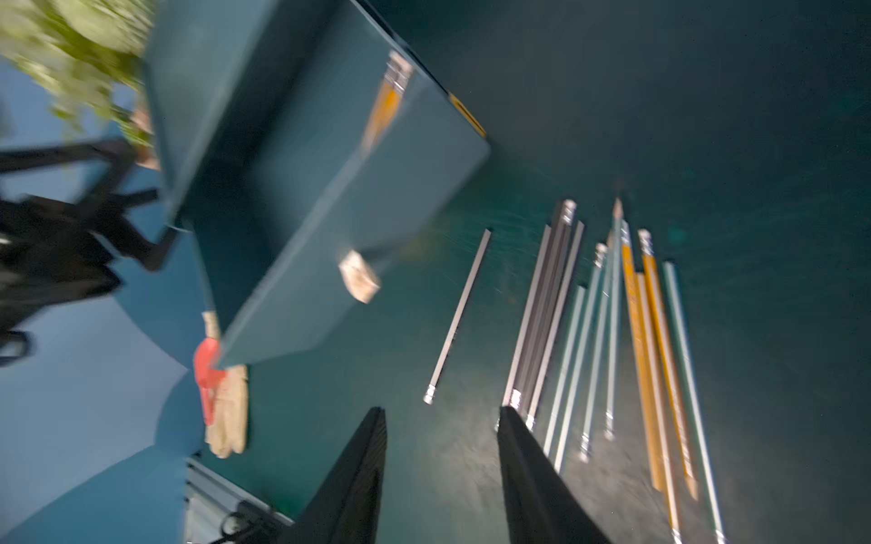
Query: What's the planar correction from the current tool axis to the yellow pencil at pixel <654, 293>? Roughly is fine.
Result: 17 centimetres to the right, then 4 centimetres down.
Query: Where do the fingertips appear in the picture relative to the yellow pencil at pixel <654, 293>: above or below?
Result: Below.
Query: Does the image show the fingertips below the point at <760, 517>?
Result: No.
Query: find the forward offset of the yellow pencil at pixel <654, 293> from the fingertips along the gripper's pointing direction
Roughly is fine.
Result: 14 centimetres.
